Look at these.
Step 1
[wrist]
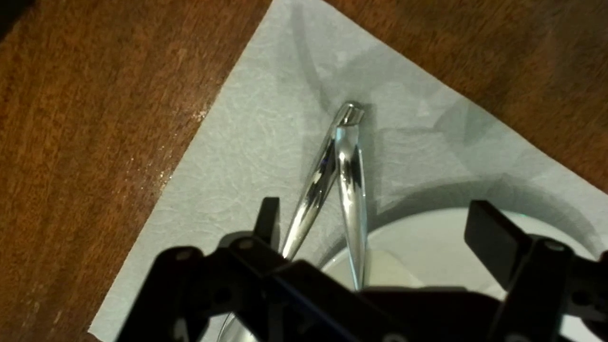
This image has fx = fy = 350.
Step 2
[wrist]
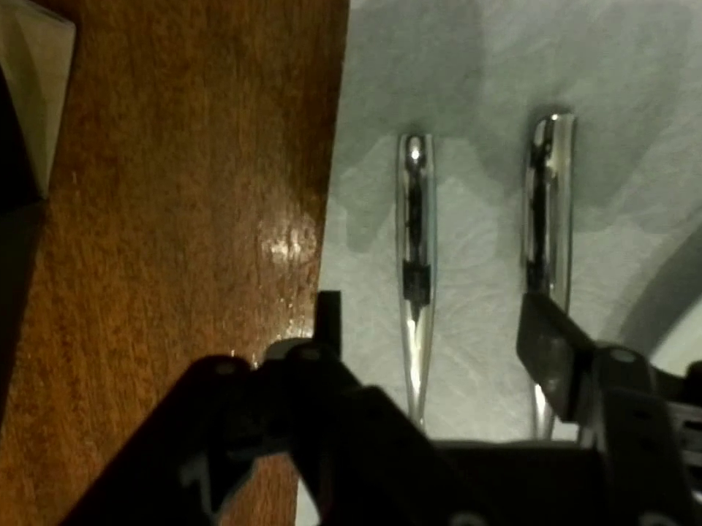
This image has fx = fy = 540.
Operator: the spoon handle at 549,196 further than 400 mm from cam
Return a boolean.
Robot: false
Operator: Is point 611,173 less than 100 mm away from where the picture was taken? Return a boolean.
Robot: false
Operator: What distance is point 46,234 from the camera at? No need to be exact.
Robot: The estimated depth of point 46,234 from the camera is 211 mm.
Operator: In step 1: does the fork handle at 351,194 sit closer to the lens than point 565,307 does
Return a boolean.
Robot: false
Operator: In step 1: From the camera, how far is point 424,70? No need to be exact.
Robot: The depth of point 424,70 is 209 mm.
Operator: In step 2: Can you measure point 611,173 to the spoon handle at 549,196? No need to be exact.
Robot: The actual distance between point 611,173 and the spoon handle at 549,196 is close to 24 mm.
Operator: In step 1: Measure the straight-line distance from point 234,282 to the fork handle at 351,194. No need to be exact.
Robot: Point 234,282 and the fork handle at 351,194 are 119 mm apart.
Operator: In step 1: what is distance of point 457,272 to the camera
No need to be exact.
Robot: From the lens, point 457,272 is about 232 mm away.
